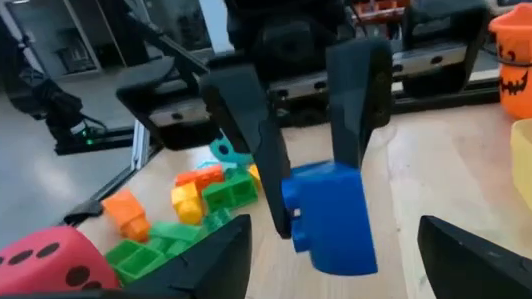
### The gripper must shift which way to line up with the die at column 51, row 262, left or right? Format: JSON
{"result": "left"}

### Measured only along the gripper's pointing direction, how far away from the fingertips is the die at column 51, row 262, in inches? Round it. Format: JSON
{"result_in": 4}

